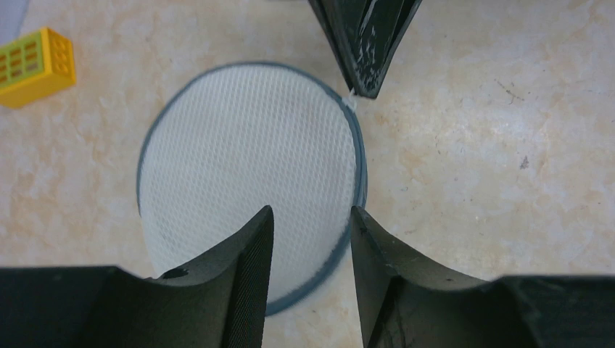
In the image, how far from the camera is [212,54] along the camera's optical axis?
357 millimetres

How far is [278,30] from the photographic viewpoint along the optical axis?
346 millimetres

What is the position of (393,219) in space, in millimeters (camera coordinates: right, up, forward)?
(75, -42, 289)

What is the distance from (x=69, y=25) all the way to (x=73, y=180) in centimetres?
21.2

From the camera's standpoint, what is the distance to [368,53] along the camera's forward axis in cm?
17.2

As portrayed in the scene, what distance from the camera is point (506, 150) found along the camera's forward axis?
0.919 feet

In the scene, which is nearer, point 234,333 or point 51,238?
point 234,333

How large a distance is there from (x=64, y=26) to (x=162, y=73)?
17.6 cm

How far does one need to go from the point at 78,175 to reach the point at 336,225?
1.114ft

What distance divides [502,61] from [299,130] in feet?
0.735

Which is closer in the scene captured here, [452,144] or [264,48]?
[452,144]

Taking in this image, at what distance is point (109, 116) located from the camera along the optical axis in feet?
1.219

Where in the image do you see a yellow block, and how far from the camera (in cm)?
(36,65), 36.3 cm

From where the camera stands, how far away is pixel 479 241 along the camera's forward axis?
272 millimetres

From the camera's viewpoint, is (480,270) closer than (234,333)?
No

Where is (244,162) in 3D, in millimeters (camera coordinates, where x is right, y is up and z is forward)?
(-46, 8, 211)

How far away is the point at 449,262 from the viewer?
0.899 feet

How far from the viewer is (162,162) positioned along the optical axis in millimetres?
217
